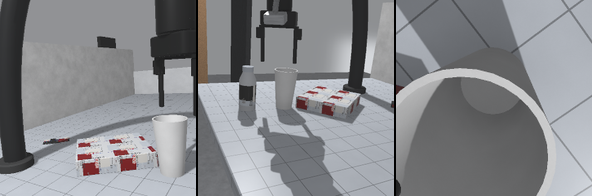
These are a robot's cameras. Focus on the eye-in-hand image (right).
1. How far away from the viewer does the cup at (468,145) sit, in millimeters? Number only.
204
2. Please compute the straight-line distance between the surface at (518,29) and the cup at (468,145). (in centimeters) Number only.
8.1
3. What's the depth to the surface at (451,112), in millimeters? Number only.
217
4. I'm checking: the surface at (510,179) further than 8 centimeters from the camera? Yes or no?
yes
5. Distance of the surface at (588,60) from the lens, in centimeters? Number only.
23.5
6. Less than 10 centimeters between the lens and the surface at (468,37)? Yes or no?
no
